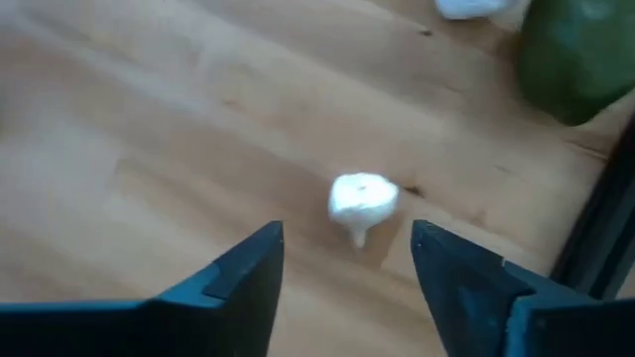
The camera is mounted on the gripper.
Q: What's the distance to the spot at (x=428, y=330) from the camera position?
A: 18.7 centimeters
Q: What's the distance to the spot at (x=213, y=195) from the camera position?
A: 19.2 centimeters
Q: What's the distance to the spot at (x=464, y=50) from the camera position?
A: 18.0 centimeters
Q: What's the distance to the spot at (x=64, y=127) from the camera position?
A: 19.6 centimeters
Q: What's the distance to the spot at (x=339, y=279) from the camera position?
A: 18.9 centimeters
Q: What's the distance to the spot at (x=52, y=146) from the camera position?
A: 19.7 centimeters
